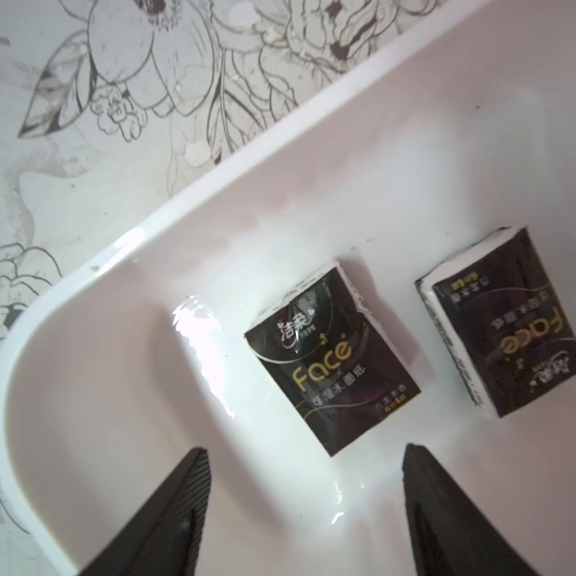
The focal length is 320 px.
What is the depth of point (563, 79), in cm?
14.5
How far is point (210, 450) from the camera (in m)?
0.162
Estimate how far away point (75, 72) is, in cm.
14.1
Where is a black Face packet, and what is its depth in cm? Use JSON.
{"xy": [317, 341], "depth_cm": 13.1}
